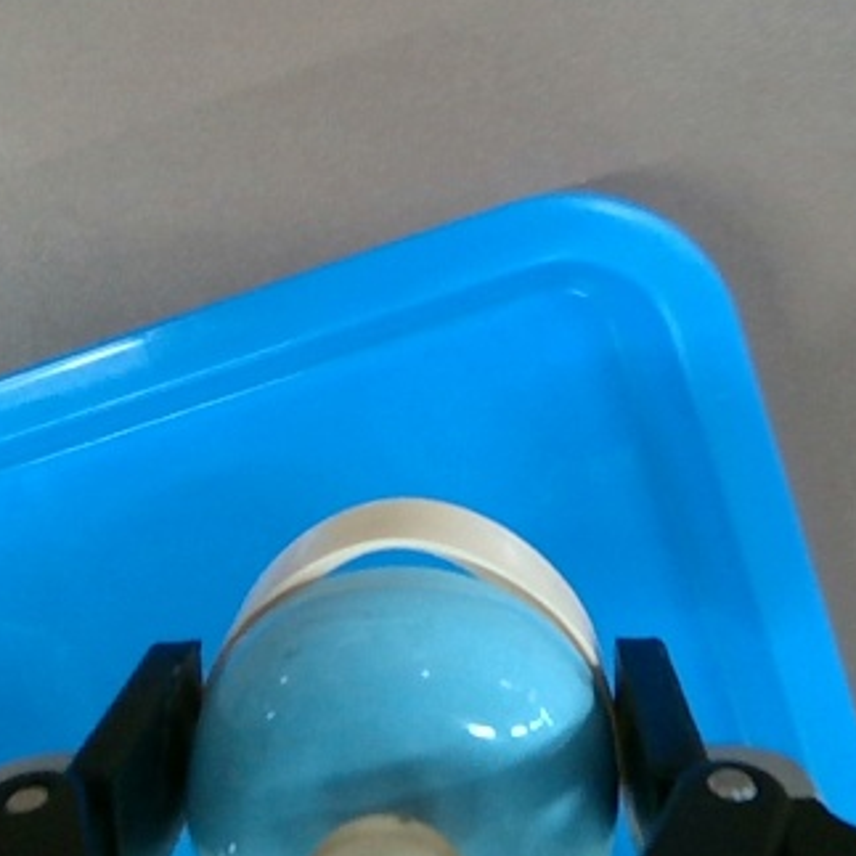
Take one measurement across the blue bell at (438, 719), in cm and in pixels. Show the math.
Physical size ≈ 5.6 cm
Edges: (200, 719), (613, 719)
Size in the image = 613 - 200 = 413 px
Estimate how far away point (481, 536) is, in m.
0.155
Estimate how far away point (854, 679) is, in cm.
26.0
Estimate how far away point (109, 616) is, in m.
0.260
